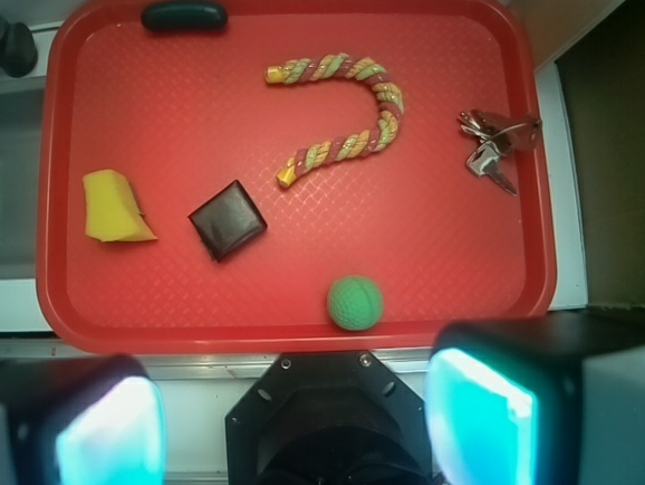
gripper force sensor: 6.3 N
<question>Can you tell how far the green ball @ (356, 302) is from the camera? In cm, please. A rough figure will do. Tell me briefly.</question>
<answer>The camera is 25 cm from the green ball @ (356, 302).</answer>
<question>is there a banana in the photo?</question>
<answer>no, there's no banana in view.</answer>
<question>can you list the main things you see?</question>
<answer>a red tray, keys, a twisted striped rope-like thing, a green ball, a dark square, a yellow chunk and a dark rounded object</answer>
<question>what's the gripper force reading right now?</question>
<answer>the gripper force sensor reads 6.3 N.</answer>
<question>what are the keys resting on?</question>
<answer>the keys are resting on the red tray.</answer>
